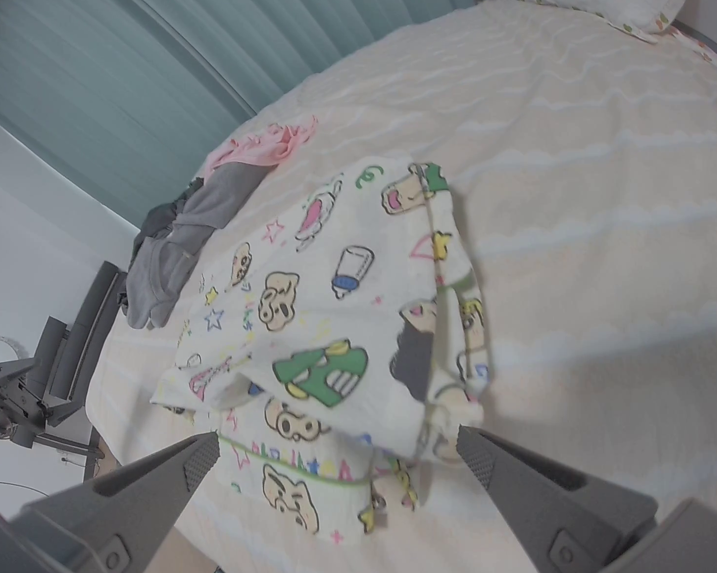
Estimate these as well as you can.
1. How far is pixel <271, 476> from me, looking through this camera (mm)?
128mm.
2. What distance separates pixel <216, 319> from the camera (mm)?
218mm.
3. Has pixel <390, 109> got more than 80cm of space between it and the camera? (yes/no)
No.
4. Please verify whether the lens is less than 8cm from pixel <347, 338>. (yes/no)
No.
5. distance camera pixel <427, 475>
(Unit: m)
0.11m.
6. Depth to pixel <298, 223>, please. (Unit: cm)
20cm.
